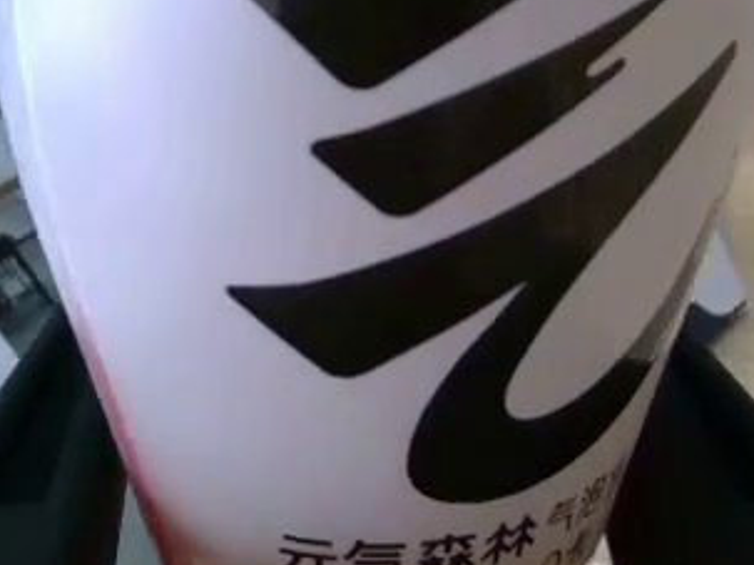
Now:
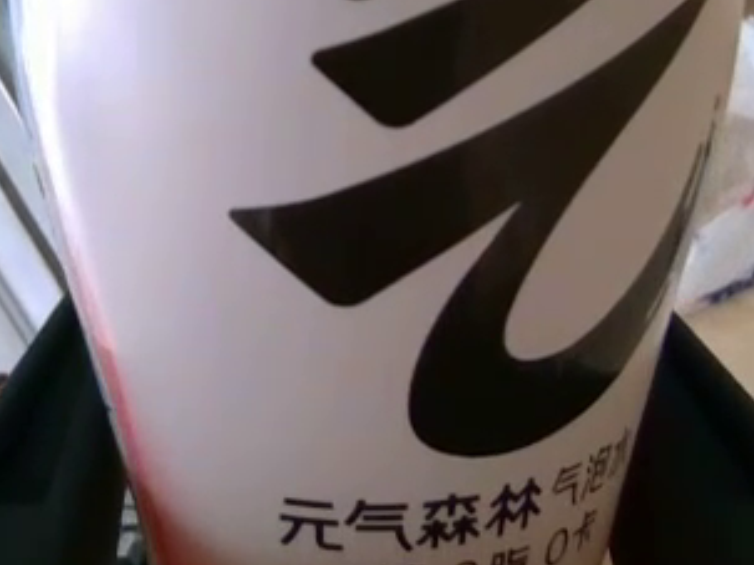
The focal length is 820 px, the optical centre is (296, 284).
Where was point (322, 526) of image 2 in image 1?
moved
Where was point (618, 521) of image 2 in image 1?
on the gripper
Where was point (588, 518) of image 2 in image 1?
on the gripper
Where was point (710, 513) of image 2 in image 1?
on the gripper
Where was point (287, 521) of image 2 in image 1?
moved
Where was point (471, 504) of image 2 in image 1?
moved
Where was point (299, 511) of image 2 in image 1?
moved
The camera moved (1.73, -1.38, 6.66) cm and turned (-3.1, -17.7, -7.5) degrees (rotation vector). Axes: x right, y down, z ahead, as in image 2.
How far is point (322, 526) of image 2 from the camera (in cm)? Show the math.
In image 1: it moved, so can't triangulate
Estimated depth ≈ 7.5 cm
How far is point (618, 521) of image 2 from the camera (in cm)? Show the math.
In image 1: it moves with the camera, so can't triangulate
Estimated depth ≈ 9.7 cm
